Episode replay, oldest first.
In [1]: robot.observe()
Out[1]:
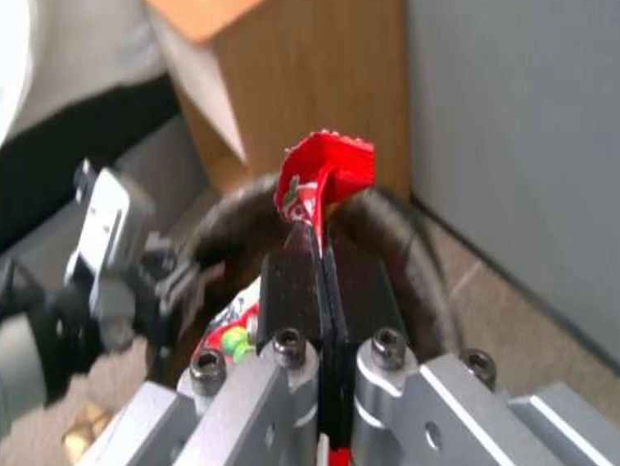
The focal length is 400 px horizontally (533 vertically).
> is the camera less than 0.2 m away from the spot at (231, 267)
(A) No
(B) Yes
(A) No
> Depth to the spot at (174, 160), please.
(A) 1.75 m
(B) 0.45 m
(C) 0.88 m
(C) 0.88 m
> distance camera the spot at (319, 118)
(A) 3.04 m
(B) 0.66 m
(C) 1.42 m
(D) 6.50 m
(B) 0.66 m
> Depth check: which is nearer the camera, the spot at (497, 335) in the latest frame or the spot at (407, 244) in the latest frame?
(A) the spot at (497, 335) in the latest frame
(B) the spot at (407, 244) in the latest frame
(B) the spot at (407, 244) in the latest frame
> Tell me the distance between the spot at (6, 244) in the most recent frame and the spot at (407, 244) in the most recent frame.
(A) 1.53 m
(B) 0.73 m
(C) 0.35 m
(B) 0.73 m
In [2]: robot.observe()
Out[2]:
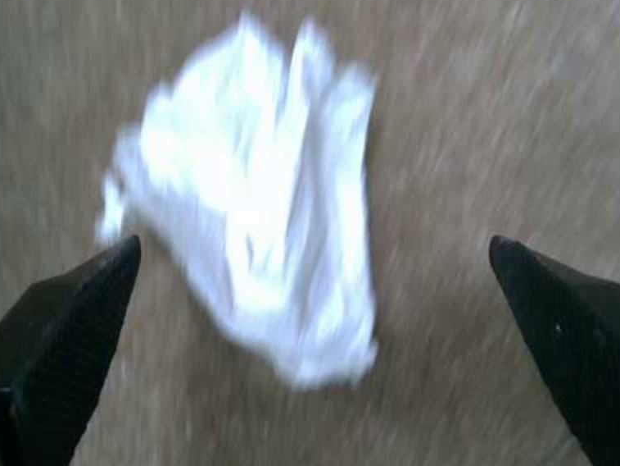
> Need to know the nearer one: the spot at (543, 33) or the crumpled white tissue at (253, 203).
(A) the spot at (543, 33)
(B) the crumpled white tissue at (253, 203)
(B) the crumpled white tissue at (253, 203)
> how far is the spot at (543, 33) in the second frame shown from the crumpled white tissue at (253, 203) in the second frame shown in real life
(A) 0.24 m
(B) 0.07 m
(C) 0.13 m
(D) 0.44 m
(C) 0.13 m
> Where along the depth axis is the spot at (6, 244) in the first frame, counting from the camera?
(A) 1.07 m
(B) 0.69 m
(B) 0.69 m
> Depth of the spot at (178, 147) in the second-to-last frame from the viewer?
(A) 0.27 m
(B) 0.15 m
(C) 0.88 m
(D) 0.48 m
(C) 0.88 m
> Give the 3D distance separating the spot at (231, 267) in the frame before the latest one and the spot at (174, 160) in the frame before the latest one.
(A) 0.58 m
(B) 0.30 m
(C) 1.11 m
(A) 0.58 m
